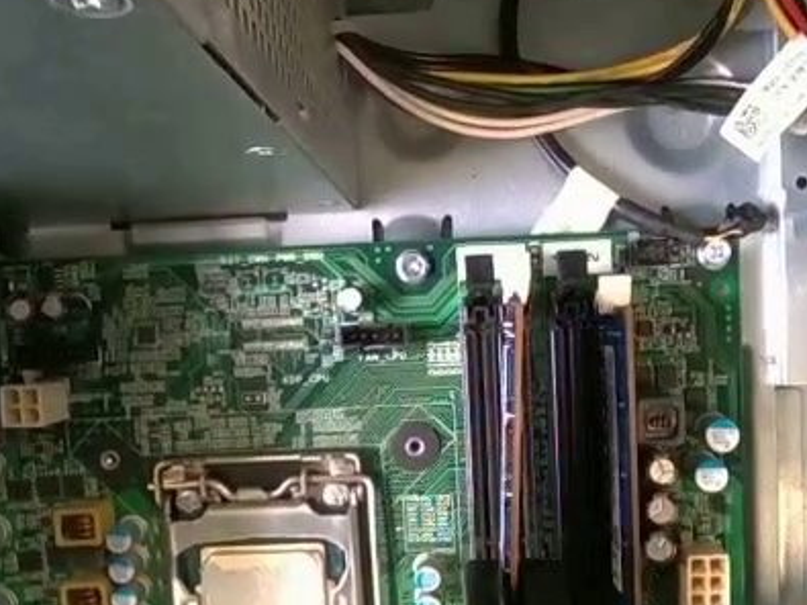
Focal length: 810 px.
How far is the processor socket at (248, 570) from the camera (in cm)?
19.6
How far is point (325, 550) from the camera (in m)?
0.195
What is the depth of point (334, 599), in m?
0.196
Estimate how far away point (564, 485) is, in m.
0.180
